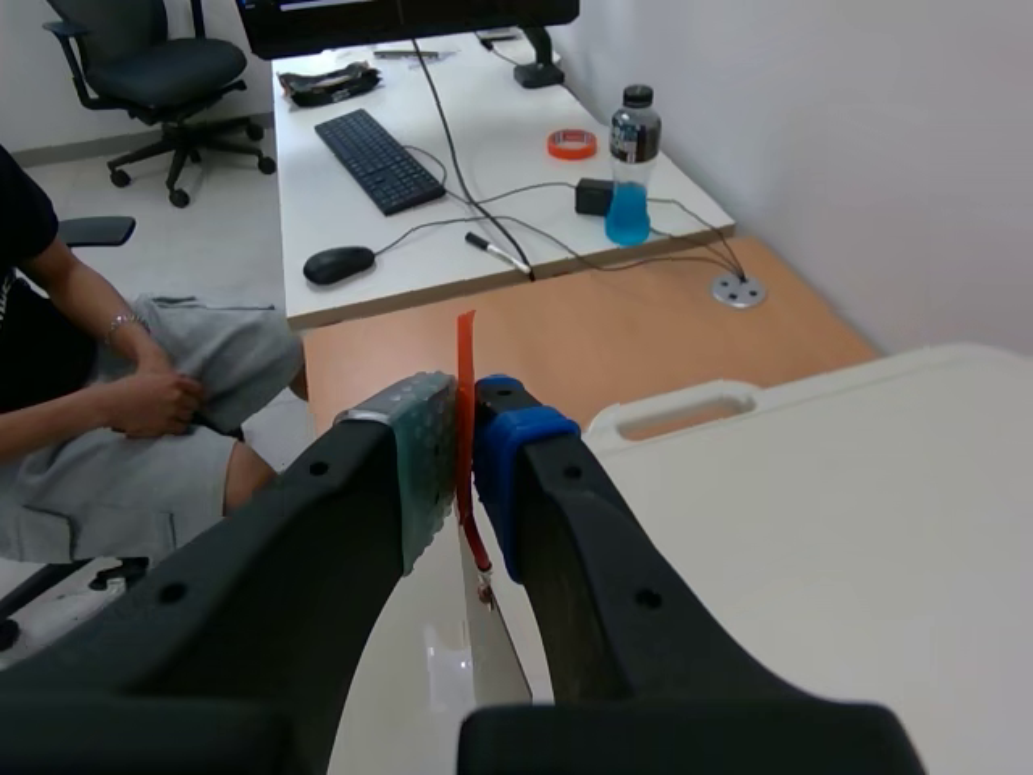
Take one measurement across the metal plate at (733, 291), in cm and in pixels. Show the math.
Actual span ≈ 7.3 cm
Edges: (712, 286), (766, 297)
Span in pixels = √((766 − 712)² + (297 − 286)²) = 55 px
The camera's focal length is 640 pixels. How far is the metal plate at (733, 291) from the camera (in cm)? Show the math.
Depth = focal length × actual span ÷ span in pixels = 640 × 7.3 ÷ 55 = 84.9 cm
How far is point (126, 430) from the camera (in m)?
0.897
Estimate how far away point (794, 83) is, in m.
0.804
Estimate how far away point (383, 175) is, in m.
1.093
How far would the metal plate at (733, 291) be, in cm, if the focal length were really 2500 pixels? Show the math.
Depth = focal length × actual span ÷ span in pixels = 2500 × 7.3 ÷ 55 = 331.8 cm
